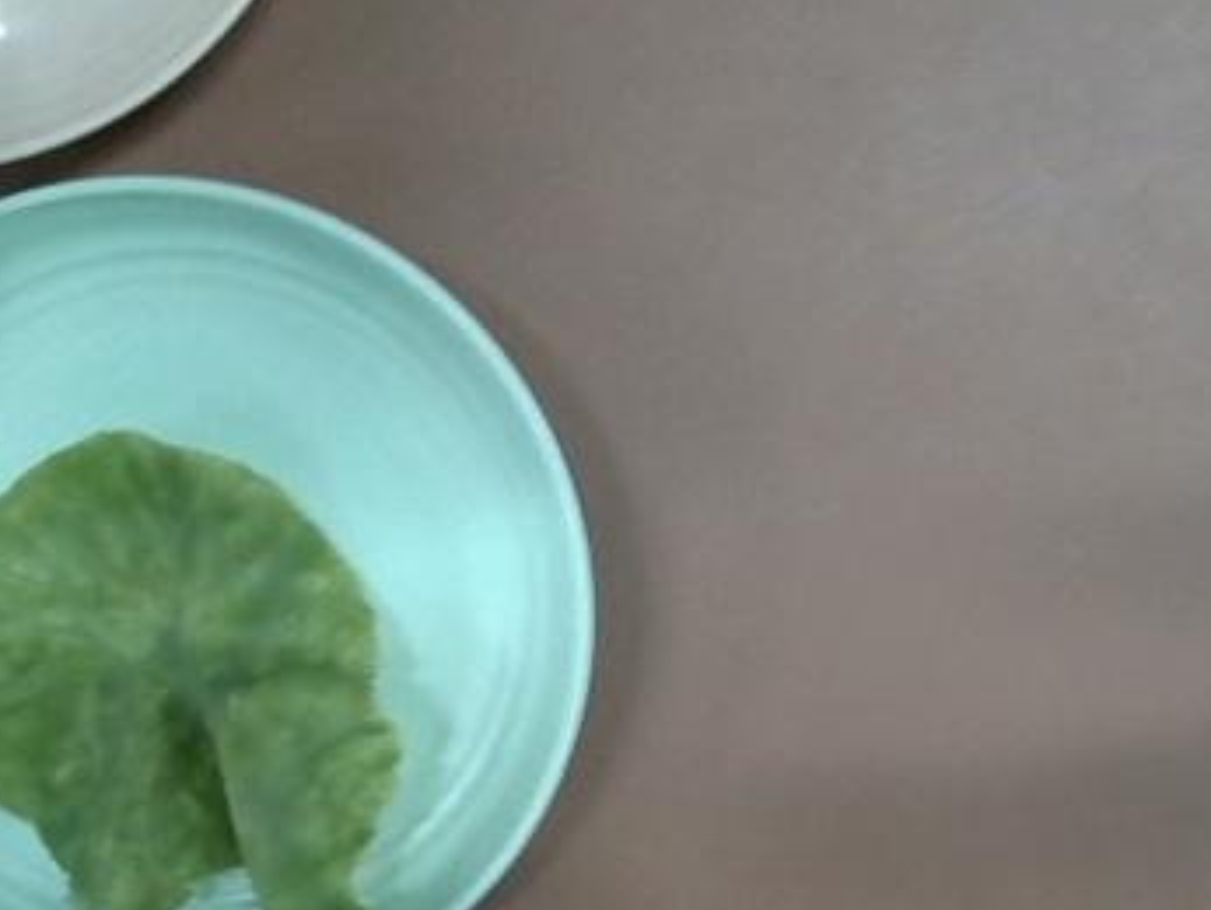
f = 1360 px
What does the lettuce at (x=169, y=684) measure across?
12.6 centimeters.
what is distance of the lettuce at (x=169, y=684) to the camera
31.6 centimeters.
